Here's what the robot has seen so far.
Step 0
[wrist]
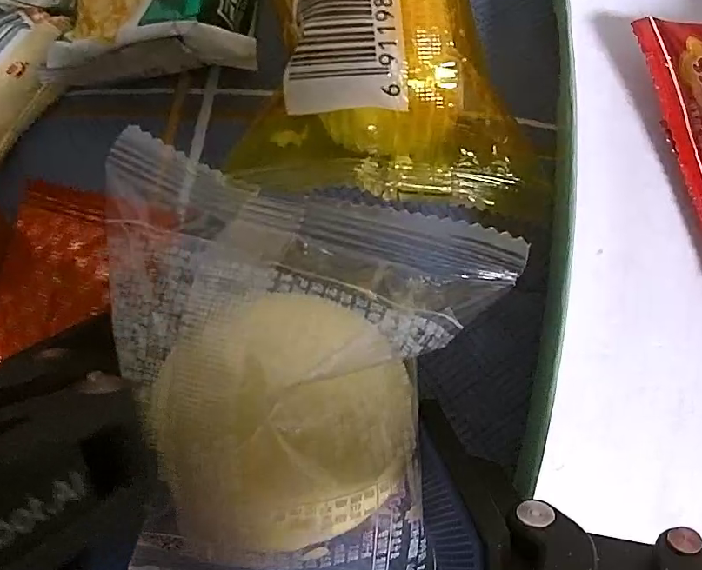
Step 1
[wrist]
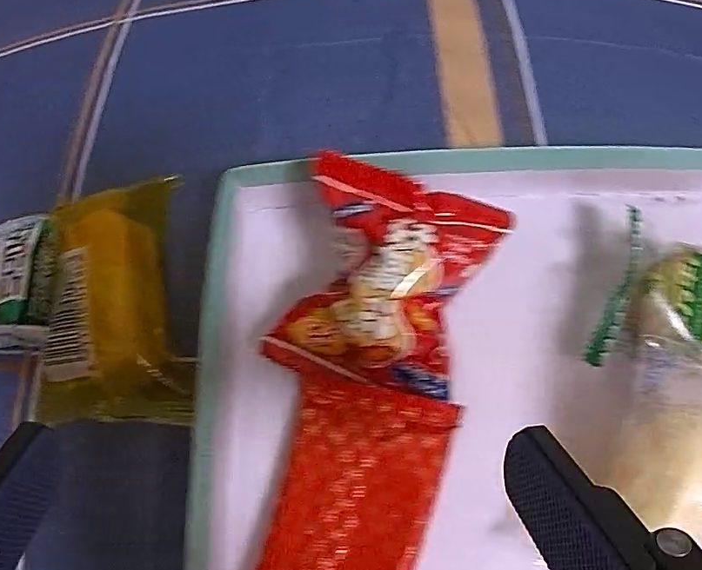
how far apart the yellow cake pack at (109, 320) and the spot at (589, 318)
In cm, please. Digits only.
18.7
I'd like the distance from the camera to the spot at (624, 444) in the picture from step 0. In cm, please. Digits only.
11.5
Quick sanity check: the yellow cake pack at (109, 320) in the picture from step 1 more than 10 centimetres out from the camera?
Yes
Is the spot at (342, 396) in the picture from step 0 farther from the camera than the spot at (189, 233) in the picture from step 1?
No
